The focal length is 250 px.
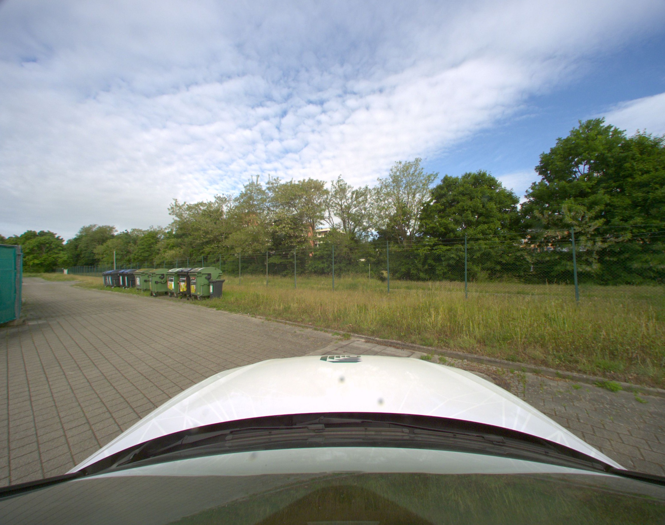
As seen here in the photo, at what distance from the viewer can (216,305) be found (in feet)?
29.2

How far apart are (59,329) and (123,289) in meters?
14.0

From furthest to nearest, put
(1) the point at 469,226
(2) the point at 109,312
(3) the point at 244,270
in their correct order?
(3) the point at 244,270 > (1) the point at 469,226 > (2) the point at 109,312

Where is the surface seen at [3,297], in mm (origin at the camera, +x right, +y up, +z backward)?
(-7726, -834, -5767)

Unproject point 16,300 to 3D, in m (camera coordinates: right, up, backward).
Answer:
(-7.98, -0.98, -6.20)

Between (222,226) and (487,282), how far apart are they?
4338cm

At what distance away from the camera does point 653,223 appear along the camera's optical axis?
1359cm

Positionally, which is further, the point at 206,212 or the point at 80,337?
the point at 206,212

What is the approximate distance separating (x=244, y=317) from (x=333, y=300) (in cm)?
290

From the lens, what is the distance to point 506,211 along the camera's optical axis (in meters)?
20.3

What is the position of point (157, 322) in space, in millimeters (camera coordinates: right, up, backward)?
(-4831, -1626, -6674)

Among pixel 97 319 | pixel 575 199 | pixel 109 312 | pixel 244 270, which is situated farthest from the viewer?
pixel 244 270

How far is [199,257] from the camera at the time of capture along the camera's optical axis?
46.6 metres

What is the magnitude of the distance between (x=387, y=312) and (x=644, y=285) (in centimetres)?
1508

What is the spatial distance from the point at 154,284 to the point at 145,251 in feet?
201

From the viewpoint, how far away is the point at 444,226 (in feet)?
66.4

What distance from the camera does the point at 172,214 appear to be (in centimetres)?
4726

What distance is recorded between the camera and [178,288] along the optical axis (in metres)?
12.0

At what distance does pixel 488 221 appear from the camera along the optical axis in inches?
764

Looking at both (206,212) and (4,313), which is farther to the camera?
(206,212)

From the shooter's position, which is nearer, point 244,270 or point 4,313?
point 4,313

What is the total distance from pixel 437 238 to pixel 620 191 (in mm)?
11175

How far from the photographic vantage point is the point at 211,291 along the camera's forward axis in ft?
33.1
